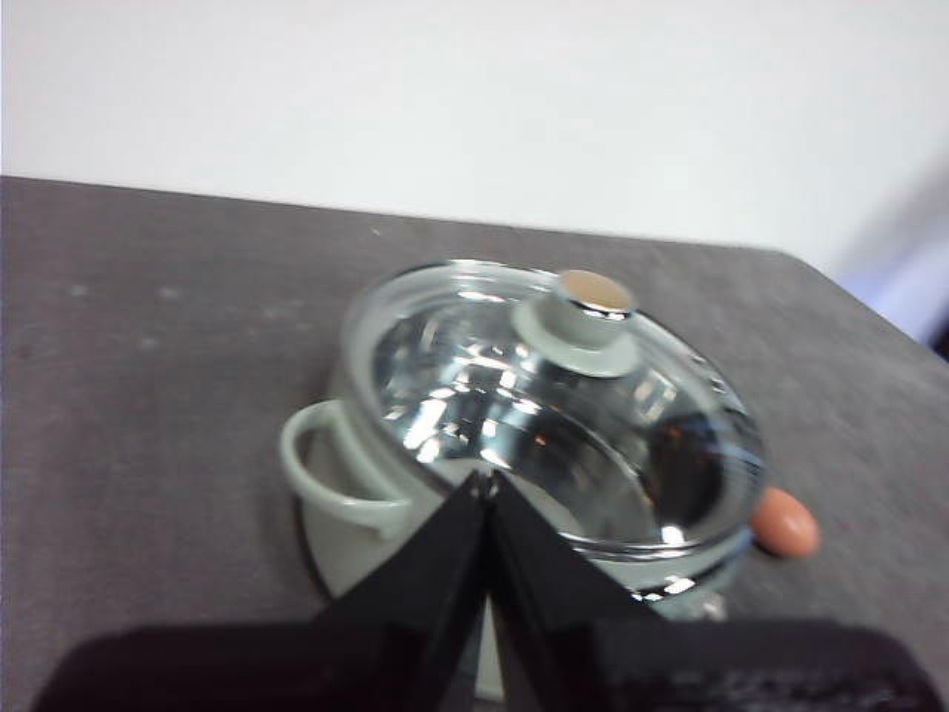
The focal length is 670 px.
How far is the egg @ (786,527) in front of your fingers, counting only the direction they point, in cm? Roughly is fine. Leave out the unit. 31
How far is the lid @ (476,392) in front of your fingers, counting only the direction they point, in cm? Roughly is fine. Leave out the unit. 30
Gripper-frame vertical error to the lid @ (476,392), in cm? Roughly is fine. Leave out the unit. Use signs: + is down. 11
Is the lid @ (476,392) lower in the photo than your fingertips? no
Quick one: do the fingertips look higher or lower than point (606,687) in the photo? higher
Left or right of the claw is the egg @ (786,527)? right
